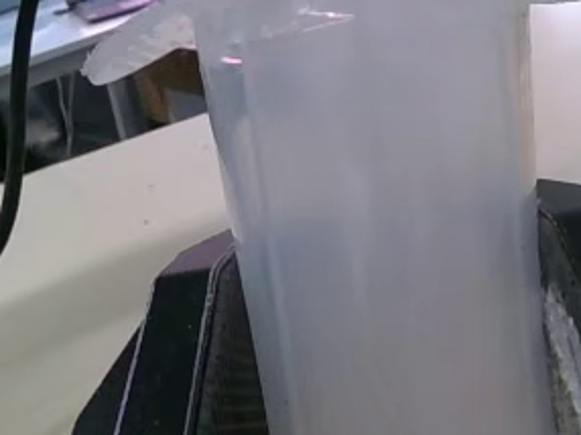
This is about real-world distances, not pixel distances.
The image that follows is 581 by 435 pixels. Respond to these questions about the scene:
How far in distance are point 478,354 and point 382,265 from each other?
0.014 metres

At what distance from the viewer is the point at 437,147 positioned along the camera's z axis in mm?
76

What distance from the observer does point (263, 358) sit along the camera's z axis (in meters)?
0.085

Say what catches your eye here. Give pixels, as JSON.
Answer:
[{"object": "clear syringe", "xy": [374, 305]}]

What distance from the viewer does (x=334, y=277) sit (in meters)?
0.078

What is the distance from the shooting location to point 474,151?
0.077 meters

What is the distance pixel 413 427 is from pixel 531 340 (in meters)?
0.015

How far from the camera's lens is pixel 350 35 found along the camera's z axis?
0.073 m

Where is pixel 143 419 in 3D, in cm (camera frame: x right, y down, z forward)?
(-1.2, 1.6, 6.7)

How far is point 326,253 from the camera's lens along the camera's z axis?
0.254 feet

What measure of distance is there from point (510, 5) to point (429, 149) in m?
0.016

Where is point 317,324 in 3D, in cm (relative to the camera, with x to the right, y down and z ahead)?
(0.3, 1.0, 7.9)

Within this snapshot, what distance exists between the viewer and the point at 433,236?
77mm

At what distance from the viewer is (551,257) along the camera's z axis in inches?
3.12
